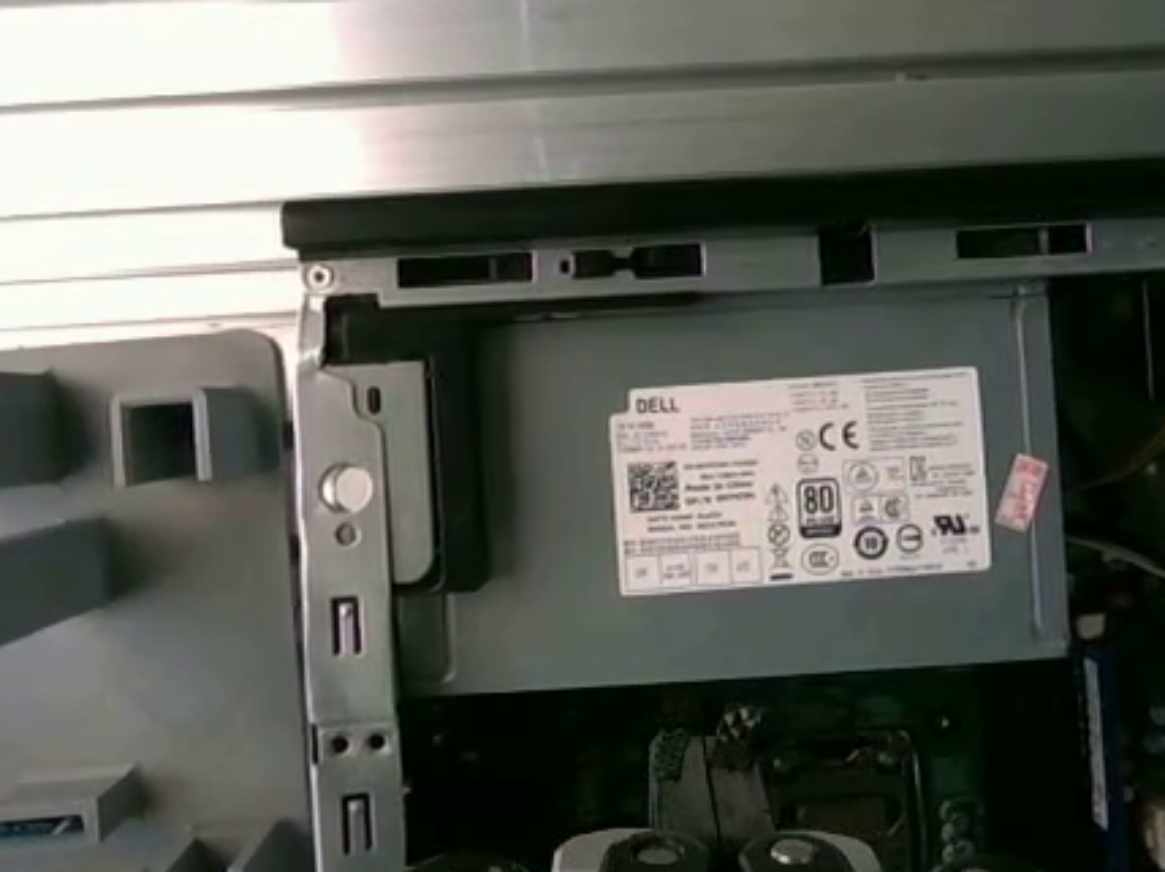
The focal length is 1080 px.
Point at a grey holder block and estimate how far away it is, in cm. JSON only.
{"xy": [202, 433], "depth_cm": 33.3}
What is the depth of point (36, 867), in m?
0.364
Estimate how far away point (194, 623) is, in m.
0.370
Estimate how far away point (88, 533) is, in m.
0.361
